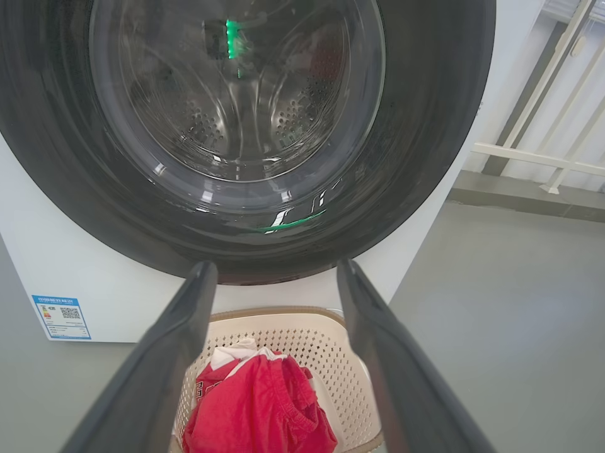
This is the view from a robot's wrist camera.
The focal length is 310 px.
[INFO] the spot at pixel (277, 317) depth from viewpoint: 20 inches.
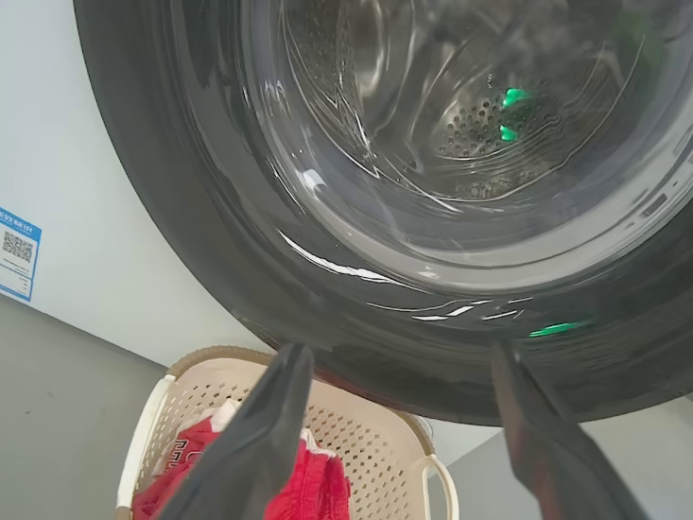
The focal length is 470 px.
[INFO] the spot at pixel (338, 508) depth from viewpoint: 16 inches.
